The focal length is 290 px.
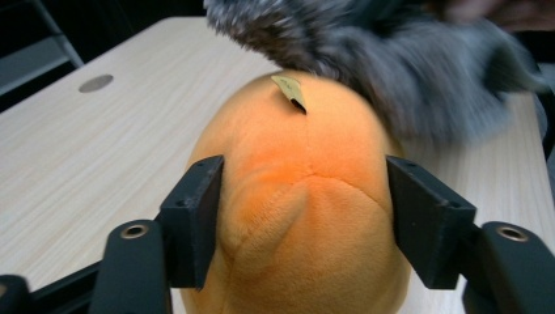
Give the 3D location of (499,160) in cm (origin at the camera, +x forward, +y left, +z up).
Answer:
(21.0, -16.5, -0.2)

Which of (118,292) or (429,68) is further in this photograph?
(429,68)

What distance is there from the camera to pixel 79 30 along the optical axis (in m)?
1.54

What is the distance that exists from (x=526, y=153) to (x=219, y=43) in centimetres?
40.5

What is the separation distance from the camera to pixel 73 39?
160.7 cm

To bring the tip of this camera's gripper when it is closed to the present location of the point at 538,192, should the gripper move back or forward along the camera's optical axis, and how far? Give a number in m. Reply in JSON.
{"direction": "forward", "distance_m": 0.073}

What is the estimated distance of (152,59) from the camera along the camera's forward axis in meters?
0.44

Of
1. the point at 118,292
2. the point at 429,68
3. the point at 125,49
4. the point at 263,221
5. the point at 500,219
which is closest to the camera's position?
the point at 118,292

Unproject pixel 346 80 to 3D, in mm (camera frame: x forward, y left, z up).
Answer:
(122, -30, 33)

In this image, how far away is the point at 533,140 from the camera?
218mm

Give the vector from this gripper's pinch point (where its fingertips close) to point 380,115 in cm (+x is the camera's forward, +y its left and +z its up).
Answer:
(0.2, -3.2, 2.4)

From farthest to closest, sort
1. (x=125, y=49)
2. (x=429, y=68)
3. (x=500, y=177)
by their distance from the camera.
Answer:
(x=125, y=49)
(x=500, y=177)
(x=429, y=68)

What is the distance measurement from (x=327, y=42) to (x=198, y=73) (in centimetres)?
30.1

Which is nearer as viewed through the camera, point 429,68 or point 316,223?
point 316,223

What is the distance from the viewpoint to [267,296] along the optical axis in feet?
0.25

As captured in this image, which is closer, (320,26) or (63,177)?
(320,26)

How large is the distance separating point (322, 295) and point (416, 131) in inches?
2.99

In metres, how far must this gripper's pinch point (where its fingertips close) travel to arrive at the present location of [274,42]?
0.06

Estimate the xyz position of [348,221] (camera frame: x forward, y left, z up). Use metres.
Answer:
(0.078, -0.020, -0.018)

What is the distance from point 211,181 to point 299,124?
0.03m

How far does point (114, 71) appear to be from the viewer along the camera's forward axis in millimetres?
436

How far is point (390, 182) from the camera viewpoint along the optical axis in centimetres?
9.0

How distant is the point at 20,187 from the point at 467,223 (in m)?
0.36

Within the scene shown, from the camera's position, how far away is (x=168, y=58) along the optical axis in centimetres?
43.6

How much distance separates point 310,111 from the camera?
89mm

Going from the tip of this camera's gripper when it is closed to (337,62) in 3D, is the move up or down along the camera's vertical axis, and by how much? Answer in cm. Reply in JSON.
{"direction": "up", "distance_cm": 4.7}
